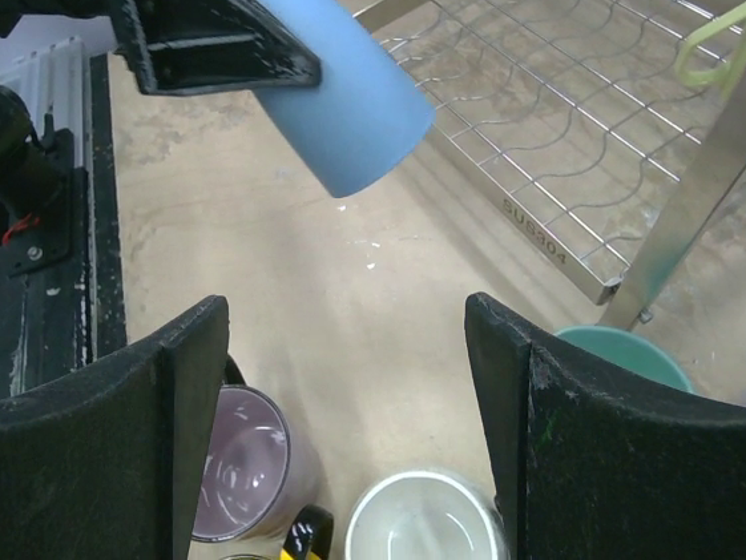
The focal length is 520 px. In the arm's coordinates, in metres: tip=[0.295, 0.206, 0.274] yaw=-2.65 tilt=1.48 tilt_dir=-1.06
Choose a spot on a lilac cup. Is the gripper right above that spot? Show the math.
Lilac cup: pixel (262, 466)
Where the gripper would land: (426, 472)
Gap right in the picture ≈ -0.121 m
Gap up in the picture ≈ 0.008 m
Picture right, in the arm's axes = (cos(yaw), sin(yaw)) = (cos(-2.65), sin(-2.65)) = (-0.882, -0.472)
Picture up, in the arm's axes = (-sin(yaw), cos(yaw)) = (0.472, -0.882)
Move = gap right × picture right + gap up × picture up = -0.121 × (-0.882, -0.472) + 0.008 × (0.472, -0.882) = (0.110, 0.050) m
New position = tip + move = (0.295, 0.206) + (0.110, 0.050) = (0.405, 0.256) m
Length of the move = √(0.110² + 0.050²) = 0.121 m
Lined up (within 0.02 m)? 0.121 ≥ 0.02, so no
